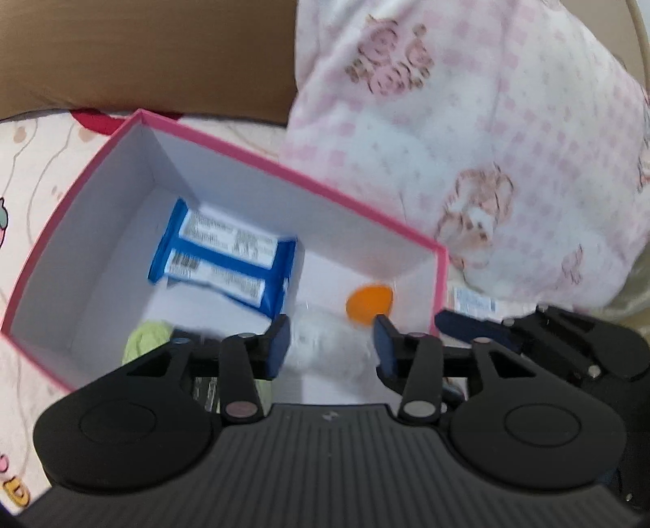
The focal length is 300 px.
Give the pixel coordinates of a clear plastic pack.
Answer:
[325, 345]

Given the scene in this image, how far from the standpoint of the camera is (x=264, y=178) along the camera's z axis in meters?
0.225

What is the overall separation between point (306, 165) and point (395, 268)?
127 mm

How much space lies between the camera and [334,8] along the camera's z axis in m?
0.196

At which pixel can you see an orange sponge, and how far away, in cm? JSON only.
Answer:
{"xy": [369, 300], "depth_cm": 28.2}

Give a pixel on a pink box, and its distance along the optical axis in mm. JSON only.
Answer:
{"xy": [284, 174], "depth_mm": 217}

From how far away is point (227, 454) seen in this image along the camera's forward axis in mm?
45

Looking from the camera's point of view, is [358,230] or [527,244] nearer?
[358,230]

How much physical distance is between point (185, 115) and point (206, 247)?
0.608 ft

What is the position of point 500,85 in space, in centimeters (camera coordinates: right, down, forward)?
(16.0, -15.4, 21.8)

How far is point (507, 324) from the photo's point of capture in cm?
14.6

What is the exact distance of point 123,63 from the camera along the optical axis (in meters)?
0.228

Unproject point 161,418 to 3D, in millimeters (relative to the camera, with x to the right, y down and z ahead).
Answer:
(-36, 37, 52)

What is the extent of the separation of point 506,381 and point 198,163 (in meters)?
0.249

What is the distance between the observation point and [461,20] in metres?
0.179

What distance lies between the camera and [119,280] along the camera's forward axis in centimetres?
23.4

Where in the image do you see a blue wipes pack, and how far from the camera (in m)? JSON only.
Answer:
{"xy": [228, 252], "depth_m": 0.259}

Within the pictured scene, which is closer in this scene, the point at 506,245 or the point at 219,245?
the point at 219,245

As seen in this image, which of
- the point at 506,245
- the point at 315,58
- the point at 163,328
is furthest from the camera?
the point at 506,245

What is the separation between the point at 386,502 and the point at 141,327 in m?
0.205

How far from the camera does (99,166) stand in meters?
0.172
